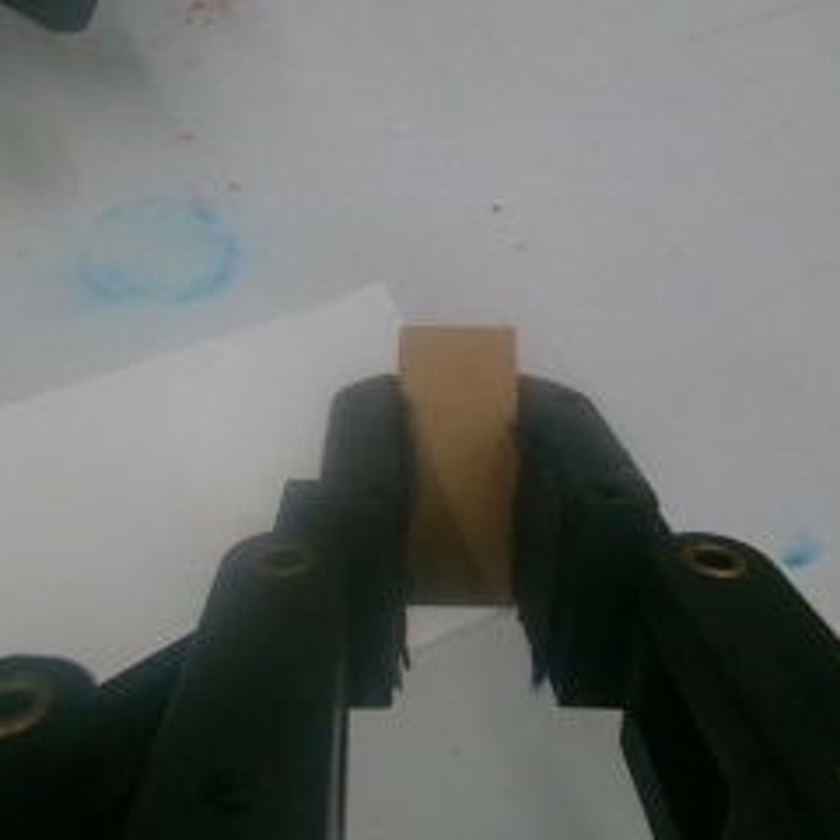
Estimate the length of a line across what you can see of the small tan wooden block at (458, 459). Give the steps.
Physical size: about 3.8 cm
Opposite edges: (458, 327), (458, 603)
Size in pixels = 603 - 327 = 276 px
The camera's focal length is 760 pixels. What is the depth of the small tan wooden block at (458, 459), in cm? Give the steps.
Depth = focal length * physical size / size in pixels = 760 * 3.8 / 276 = 10.5 cm
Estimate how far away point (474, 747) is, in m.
0.18
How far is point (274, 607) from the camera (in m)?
0.07
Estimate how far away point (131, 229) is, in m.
0.25
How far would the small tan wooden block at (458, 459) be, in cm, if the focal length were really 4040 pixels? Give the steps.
Depth = focal length * physical size / size in pixels = 4040 * 3.8 / 276 = 55.6 cm
